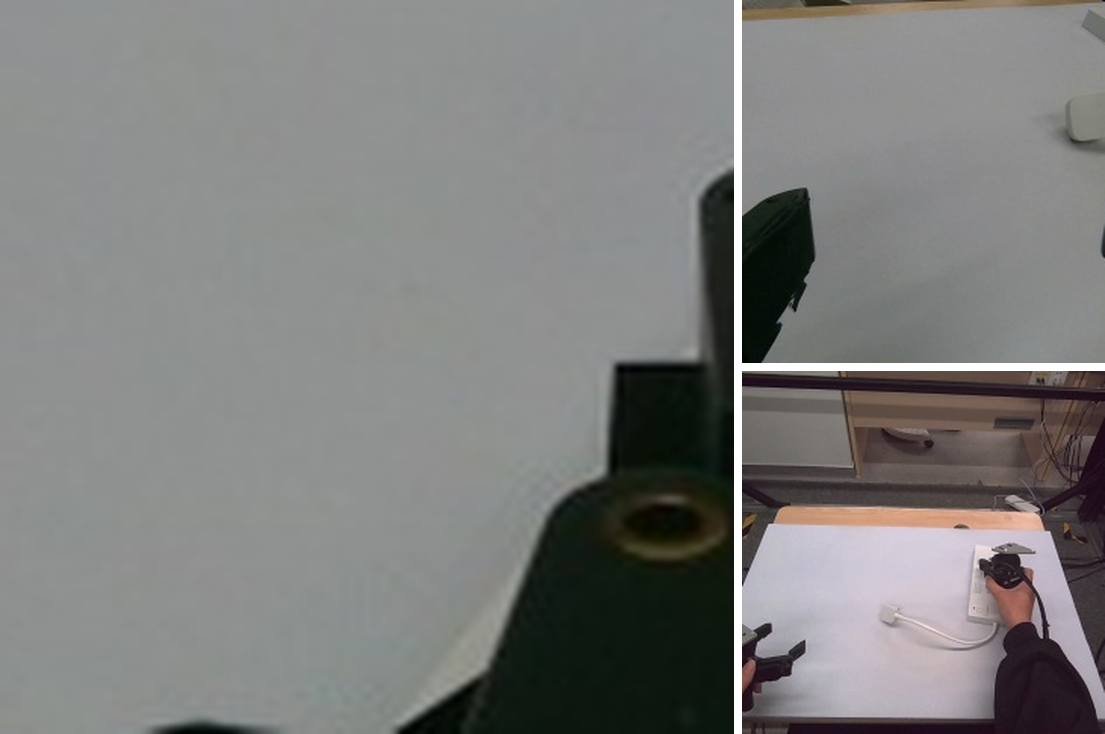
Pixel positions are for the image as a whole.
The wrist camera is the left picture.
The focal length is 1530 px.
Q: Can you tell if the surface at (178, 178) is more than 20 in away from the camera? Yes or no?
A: No.
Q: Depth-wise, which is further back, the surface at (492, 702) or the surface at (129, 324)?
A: surface at (129, 324)
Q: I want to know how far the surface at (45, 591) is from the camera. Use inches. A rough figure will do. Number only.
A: 6
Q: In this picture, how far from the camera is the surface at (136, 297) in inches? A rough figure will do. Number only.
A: 7
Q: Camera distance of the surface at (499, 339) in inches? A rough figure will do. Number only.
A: 6
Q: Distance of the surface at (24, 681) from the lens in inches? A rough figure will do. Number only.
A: 6
